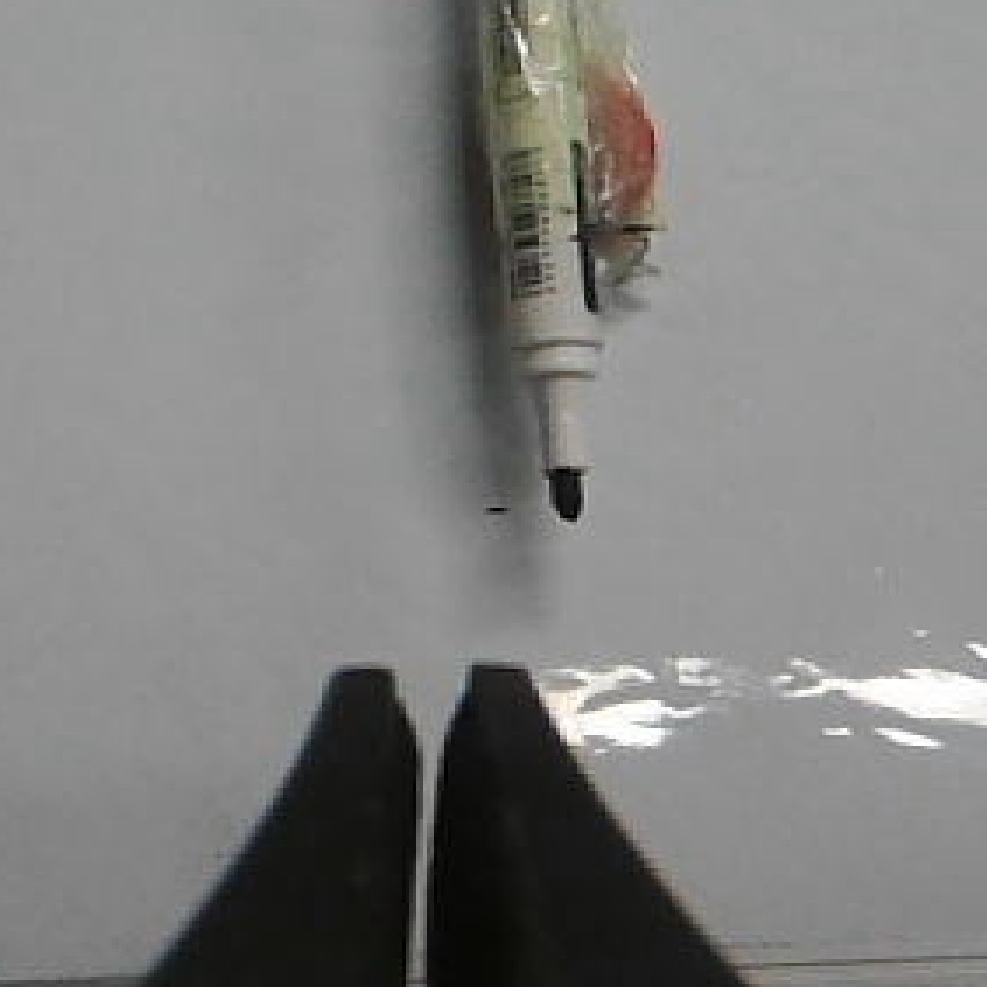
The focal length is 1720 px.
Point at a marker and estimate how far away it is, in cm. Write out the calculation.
Position in the image: (533, 64)
Edges: (483, 111), (581, 105)
Apparent size = √((581 − 483)² + (111 − 105)²) = 98 px
Physical size ≈ 1.5 cm
Depth = focal length × physical size ÷ apparent size = 1720 × 1.5 ÷ 98 = 26.3 cm
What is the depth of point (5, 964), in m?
0.256
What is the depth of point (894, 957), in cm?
26.0
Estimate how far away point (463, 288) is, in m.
0.281
